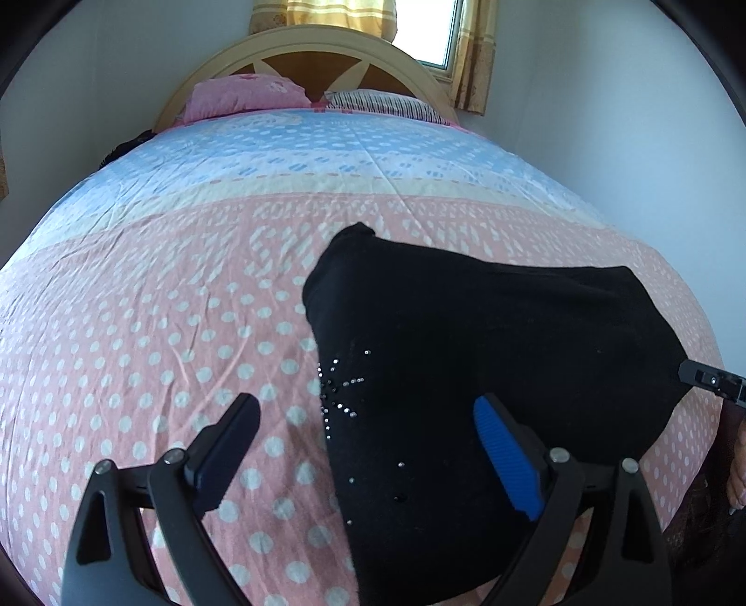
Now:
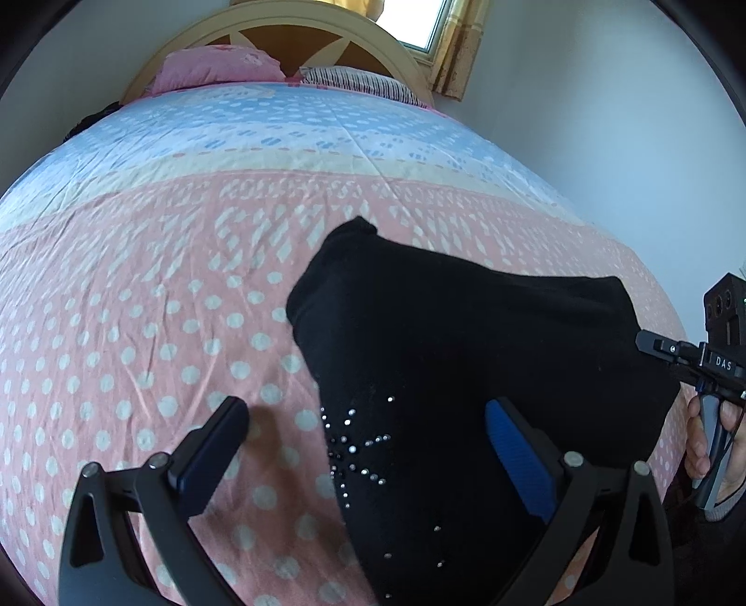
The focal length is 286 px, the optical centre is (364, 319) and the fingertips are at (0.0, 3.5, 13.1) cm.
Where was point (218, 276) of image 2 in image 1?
[252, 280]
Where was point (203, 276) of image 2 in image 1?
[240, 280]
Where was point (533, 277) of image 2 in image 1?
[531, 267]
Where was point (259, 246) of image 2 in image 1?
[286, 257]
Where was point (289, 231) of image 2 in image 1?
[312, 244]
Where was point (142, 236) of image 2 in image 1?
[187, 249]
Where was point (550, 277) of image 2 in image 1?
[552, 268]
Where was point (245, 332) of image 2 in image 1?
[272, 321]
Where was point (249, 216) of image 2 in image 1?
[278, 233]
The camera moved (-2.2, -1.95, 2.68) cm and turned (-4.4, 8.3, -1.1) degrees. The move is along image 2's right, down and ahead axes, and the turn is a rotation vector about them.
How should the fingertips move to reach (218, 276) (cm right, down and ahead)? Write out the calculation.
In image 1: (252, 280)
Lens distortion: significant, but it mostly cancels in the depth
Without the rotation = (252, 280) rotated by (4.4, -8.3, 1.1) degrees = (200, 251)
Disparity in y = 251 - 276 = -25 px
Pixels from centre = 251 - 319 = -68 px
Depth = (focal length * move down - pixels from centre * move ahead) / disparity = (286 * (-1.95) - (-68) * 2.68) / (-25) = (-557.7 - (-182.24)) / (-25) = -375.46 / (-25) = 15.0 cm
Right of the camera ~ -8.5 cm
Down from the camera ~ -2.5 cm
Offset = (right, down, depth) - fingertips = (-8.5, -2.5, 15.0) - (0.0, 3.5, 13.1) = (-8.5, -6.0, 1.9) cm
Between the fingers? no
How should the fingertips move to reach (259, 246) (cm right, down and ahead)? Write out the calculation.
In image 1: (286, 257)
Lens distortion: too large to triangulate
Depth by eye ~ 18.0 cm
Right of the camera ~ -7.1 cm
Down from the camera ~ -4.9 cm
Offset = (right, down, depth) - fingertips = (-7.1, -4.9, 18.0) - (0.0, 3.5, 13.1) = (-7.1, -8.4, 4.9) cm
Between the fingers? no
